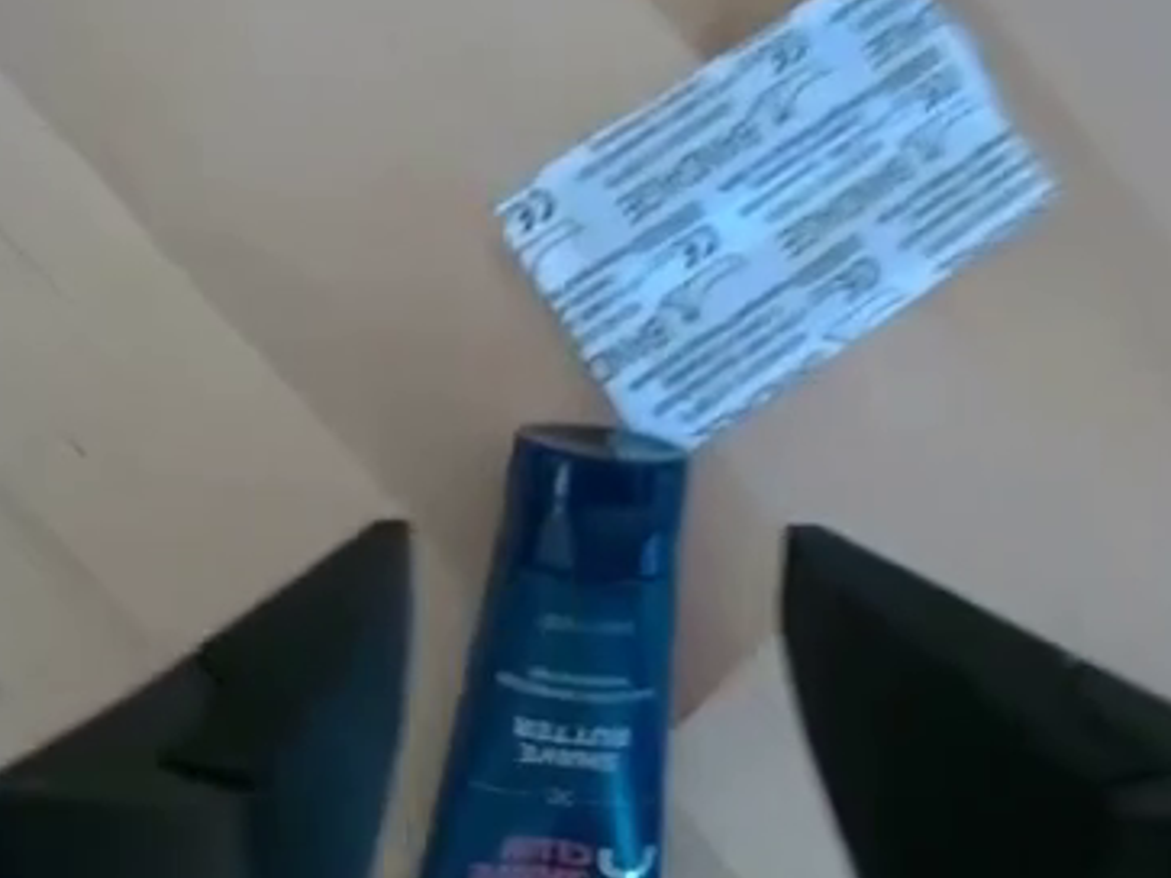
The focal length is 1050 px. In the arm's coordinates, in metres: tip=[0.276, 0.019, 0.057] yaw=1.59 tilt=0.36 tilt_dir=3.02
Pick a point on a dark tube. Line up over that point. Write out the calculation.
Dark tube: at (562, 689)
Where the gripper would land: (559, 513)
Error right in the picture ≈ 0.001 m
Error up in the picture ≈ -0.026 m
Picture right, in the arm's axes = (cos(yaw), sin(yaw)) = (cos(1.59), sin(1.59)) = (-0.019, 1.000)
Picture up, in the arm's axes = (-sin(yaw), cos(yaw)) = (-1.000, -0.019)
Move = error right × picture right + error up × picture up = 0.001 × (-0.019, 1.000) + (-0.026) × (-1.000, -0.019) = (0.026, 0.001) m
Target = tip + move = (0.276, 0.019) + (0.026, 0.001) = (0.302, 0.020) m
Length of the move = √(0.026² + 0.001²) = 0.026 m
Lined up before moving (within 0.02 m)? 0.026 ≥ 0.02, so no
